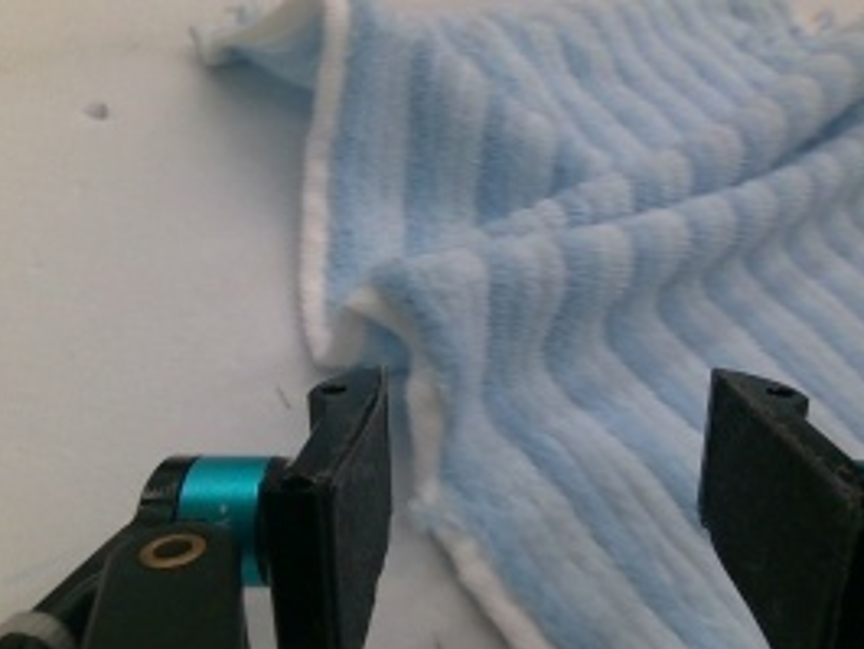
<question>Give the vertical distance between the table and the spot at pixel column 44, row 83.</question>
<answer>Its height is 0.0 cm.</answer>
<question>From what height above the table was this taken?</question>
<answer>The camera is at 11.9 cm.</answer>
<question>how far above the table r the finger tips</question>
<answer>The drop is 2.9 cm.</answer>
